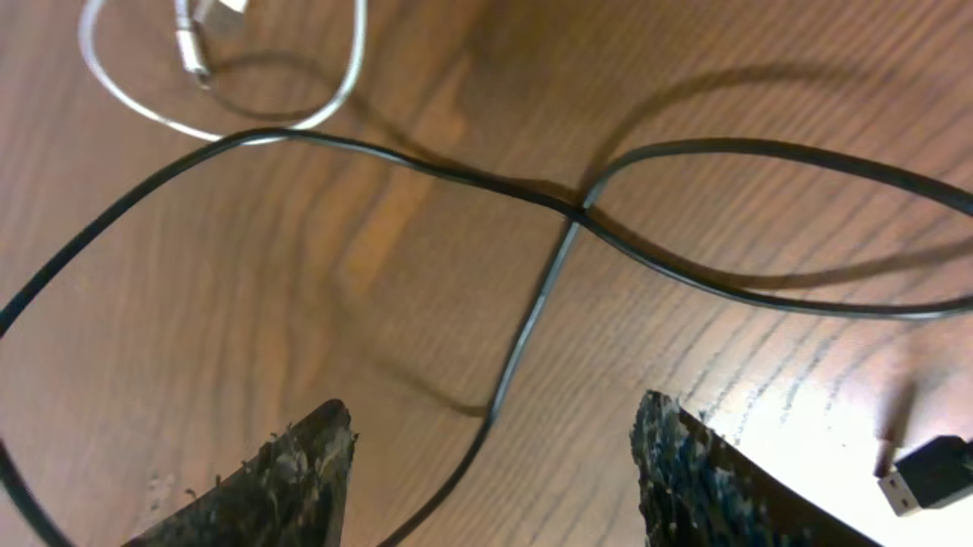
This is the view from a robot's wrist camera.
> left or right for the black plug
right
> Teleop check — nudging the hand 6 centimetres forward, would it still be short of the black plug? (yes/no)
no
